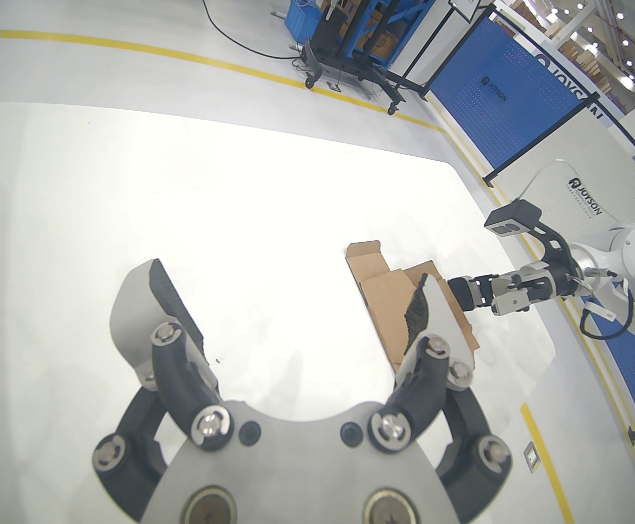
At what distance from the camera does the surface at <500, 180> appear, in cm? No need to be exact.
256 cm
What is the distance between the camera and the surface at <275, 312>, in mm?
277 mm
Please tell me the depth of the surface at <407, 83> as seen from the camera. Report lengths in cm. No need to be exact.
292 cm
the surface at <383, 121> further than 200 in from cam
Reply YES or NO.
NO
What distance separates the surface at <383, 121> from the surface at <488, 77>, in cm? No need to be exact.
151 cm
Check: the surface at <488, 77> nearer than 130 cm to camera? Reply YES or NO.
NO
